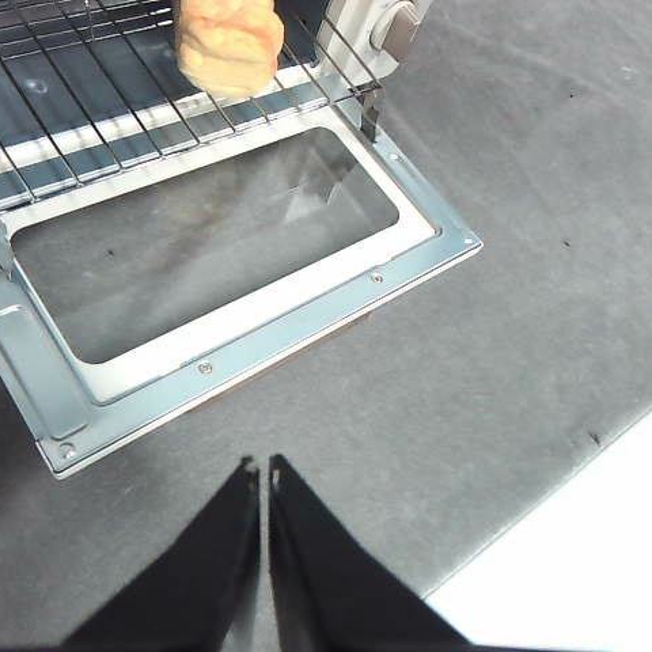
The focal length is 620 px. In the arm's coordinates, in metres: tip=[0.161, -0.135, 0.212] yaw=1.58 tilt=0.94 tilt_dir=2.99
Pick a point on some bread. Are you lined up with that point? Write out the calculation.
Bread: at (230, 40)
Spot straight below the gripper: (177, 600)
Offset right in the image ≈ -0.004 m
Offset up in the image ≈ 0.245 m
Image right, in the arm's axes = (cos(yaw), sin(yaw)) = (cos(1.58), sin(1.58)) = (-0.009, 1.000)
Image up, in the arm's axes = (-sin(yaw), cos(yaw)) = (-1.000, -0.009)
Move = offset right · image right + offset up · image up = -0.004 · (-0.009, 1.000) + 0.245 · (-1.000, -0.009) = (-0.245, -0.006) m
Target = tip + move = (0.161, -0.135) + (-0.245, -0.006) = (-0.084, -0.141) m
Distance to move = √((-0.245)² + (-0.006)²) = 0.245 m
Lined up (within 0.02 m)? 0.245 ≥ 0.02, so no
